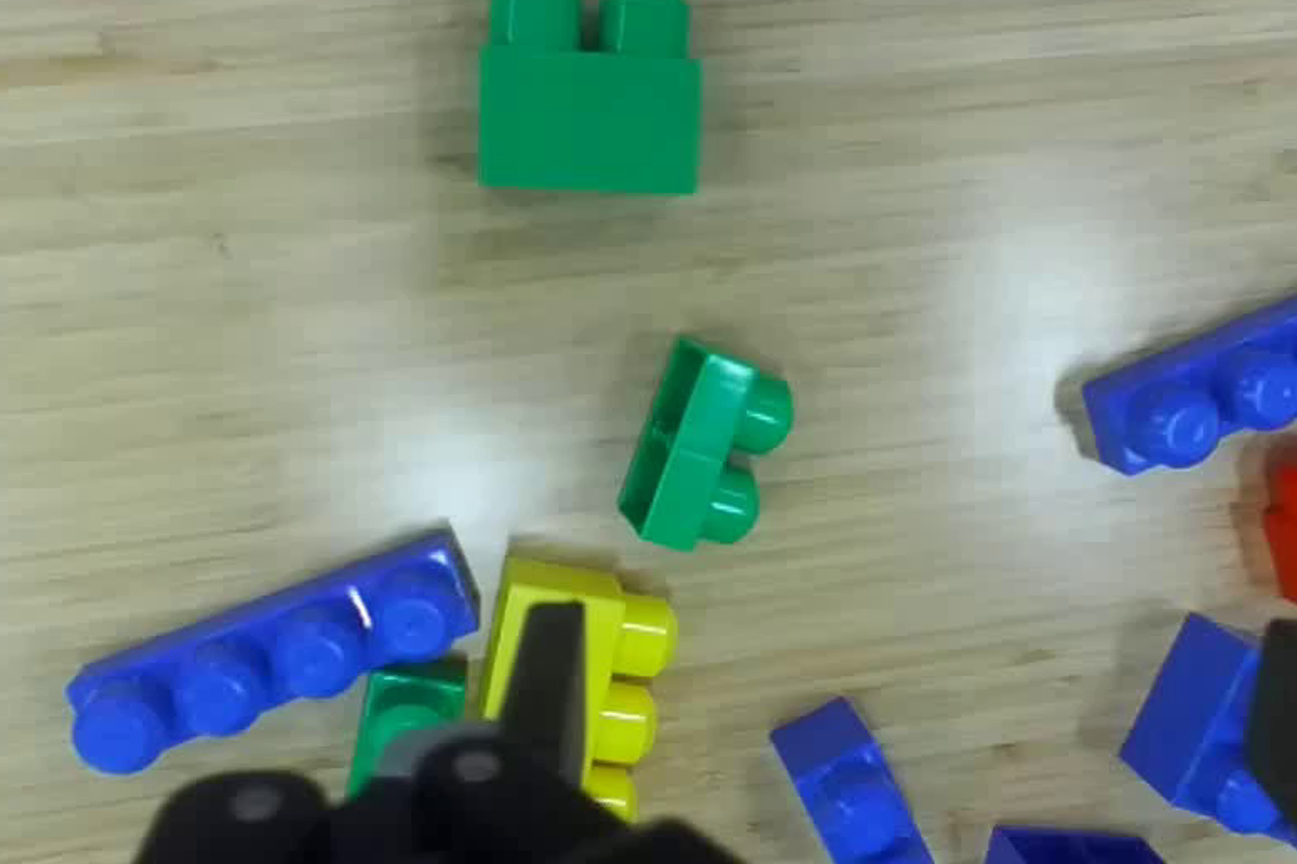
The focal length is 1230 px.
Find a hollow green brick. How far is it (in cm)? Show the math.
Location: (710, 437)
Edges: (671, 549), (742, 359)
Span in pixels = sqrt((742 - 671)^2 + (549 - 359)^2) = 203 px
True span ≈ 6.4 cm
Distance from the camera = focal length * true span / span in pixels = 1230 * 6.4 / 203 = 38.8 cm
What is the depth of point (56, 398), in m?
0.384
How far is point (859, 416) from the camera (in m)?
0.425
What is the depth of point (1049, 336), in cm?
42.8
